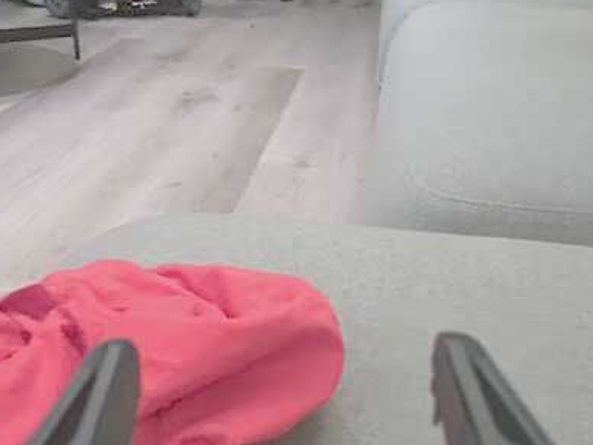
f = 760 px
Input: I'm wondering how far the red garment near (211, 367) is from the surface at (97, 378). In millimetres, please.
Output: 203 millimetres
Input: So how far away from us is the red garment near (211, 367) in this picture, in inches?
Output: Maybe 11.6 inches.
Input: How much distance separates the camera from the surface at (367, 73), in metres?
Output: It's roughly 2.577 metres from the lens.
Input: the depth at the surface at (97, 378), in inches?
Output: Around 3.7 inches.
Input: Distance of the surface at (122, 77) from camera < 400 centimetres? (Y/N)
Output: Y.
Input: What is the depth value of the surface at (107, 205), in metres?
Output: Estimated at 1.504 metres.
